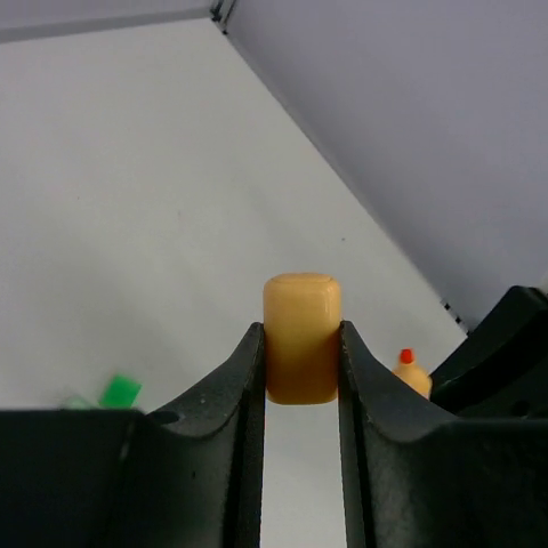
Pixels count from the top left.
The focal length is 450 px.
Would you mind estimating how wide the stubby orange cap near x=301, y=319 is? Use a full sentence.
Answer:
A gripper closing on the stubby orange cap near x=301, y=319 needs an opening of about 2.2 centimetres.
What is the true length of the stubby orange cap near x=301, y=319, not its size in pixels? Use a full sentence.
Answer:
A ruler laid along the stubby orange cap near x=301, y=319 would read about 4.0 centimetres.
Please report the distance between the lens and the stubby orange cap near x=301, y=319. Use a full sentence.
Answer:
By my estimate, the stubby orange cap near x=301, y=319 is 13.1 centimetres from the camera.
